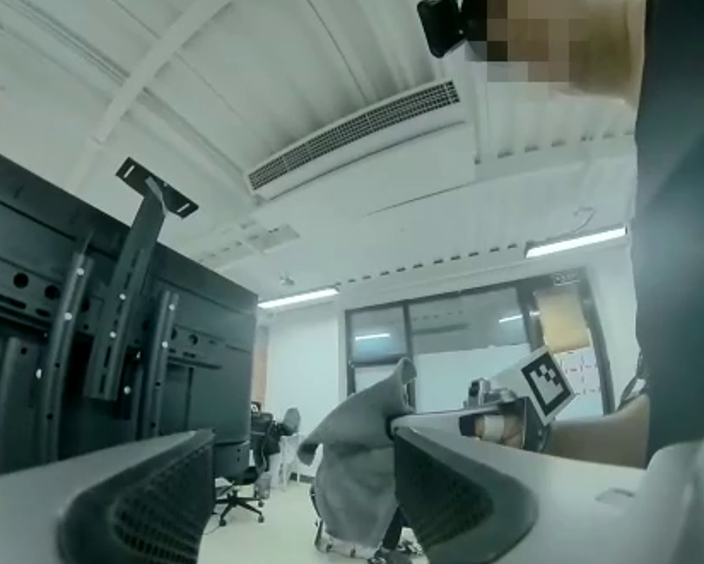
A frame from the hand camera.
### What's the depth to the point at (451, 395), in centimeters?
328.3 cm

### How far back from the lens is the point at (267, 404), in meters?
3.880 m

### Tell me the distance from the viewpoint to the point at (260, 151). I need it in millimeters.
1764 mm

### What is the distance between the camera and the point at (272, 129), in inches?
63.7 in

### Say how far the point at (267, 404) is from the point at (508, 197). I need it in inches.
173.1 in

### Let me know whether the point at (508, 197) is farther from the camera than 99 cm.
Yes

